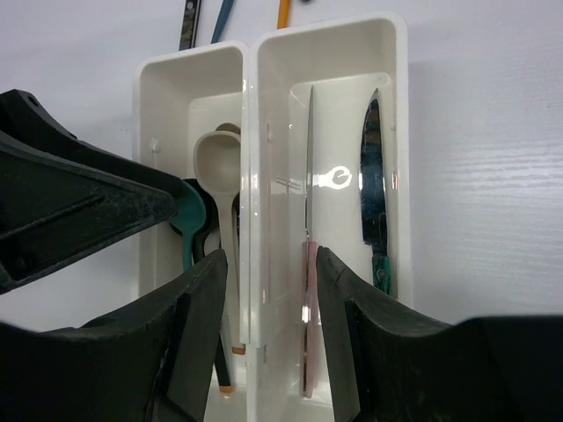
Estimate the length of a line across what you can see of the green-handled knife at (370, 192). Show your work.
True span ~ 1.7 cm
Edges: (359, 193), (384, 192)
Apparent span = sqrt((384 - 359)**2 + (193 - 192)**2) = 25 px
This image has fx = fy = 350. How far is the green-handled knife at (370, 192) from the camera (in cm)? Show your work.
Distance from the camera = focal length * true span / apparent span = 350 * 1.7 / 25 = 23.8 cm
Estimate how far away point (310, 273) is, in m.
0.263
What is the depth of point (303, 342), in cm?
26.1
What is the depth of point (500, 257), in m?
0.225
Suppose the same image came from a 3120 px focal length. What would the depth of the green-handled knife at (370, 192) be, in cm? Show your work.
Distance from the camera = focal length * true span / apparent span = 3120 * 1.7 / 25 = 212.2 cm
